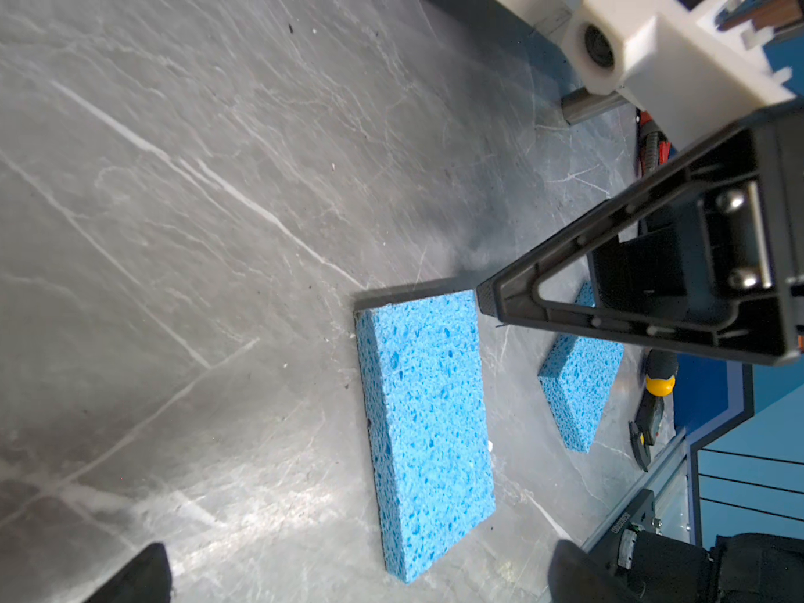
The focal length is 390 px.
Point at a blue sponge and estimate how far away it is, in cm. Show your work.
Location: (419, 340)
Edge pixels: (413, 301), (443, 554)
Span in the image = sqrt((443 - 413)^2 + (554 - 301)^2) = 255 px
True span: about 12.0 cm
Depth = focal length * true span / span in the image = 390 * 12.0 / 255 = 18.4 cm
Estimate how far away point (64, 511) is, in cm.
10.8
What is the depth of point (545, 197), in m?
0.297
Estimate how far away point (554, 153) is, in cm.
30.9
